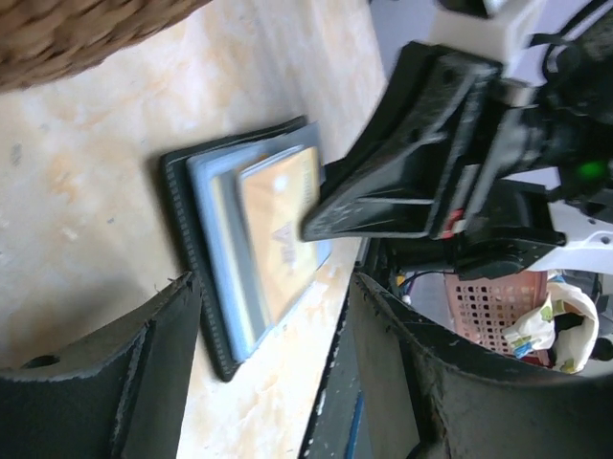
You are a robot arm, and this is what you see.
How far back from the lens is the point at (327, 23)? About 0.377 metres.
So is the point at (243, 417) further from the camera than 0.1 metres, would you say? Yep.
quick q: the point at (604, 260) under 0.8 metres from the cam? Yep.
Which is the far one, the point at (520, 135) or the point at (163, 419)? The point at (520, 135).
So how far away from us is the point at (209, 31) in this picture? About 0.205 metres.
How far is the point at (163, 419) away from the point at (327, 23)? About 0.368 metres.
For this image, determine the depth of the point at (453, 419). About 0.065 metres.
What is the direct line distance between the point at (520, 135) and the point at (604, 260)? About 0.222 metres.
